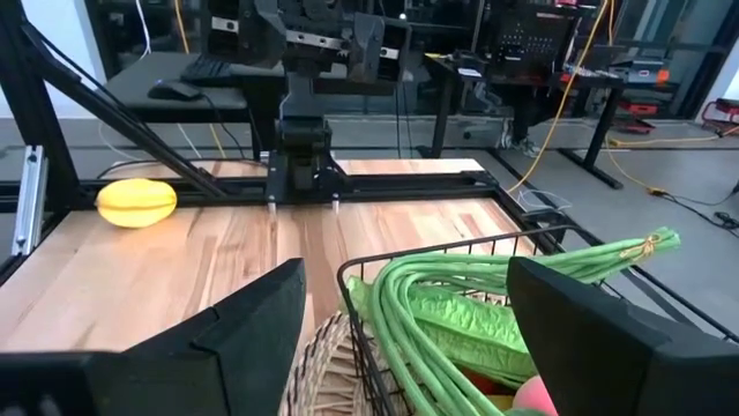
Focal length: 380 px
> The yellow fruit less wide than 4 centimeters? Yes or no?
No.
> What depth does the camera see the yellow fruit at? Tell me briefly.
The yellow fruit appears at a camera distance of 52.1 centimeters.
